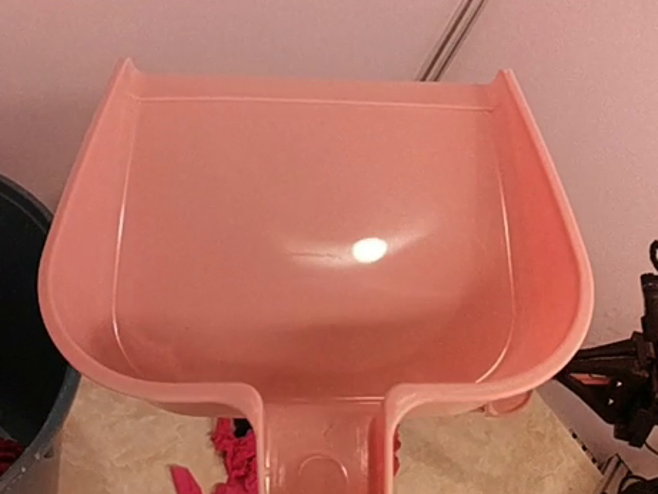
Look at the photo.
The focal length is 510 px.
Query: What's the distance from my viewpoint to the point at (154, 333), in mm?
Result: 135
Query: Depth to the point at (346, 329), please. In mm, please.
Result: 140
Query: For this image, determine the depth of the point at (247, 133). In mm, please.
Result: 161
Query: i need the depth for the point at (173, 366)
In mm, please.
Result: 132
